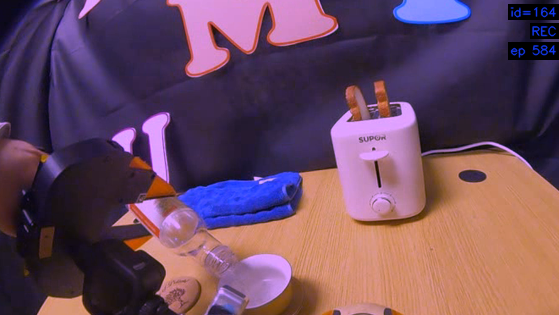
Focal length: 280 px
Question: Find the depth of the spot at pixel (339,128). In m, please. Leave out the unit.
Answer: 0.380

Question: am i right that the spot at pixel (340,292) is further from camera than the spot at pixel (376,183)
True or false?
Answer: false

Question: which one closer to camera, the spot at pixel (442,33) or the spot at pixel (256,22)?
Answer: spot at pixel (442,33)

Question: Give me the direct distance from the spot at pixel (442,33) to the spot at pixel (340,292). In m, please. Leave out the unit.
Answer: 0.582

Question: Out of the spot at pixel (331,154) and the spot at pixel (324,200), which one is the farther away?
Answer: spot at pixel (331,154)

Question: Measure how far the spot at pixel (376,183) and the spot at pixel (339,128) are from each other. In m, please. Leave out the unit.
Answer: 0.104

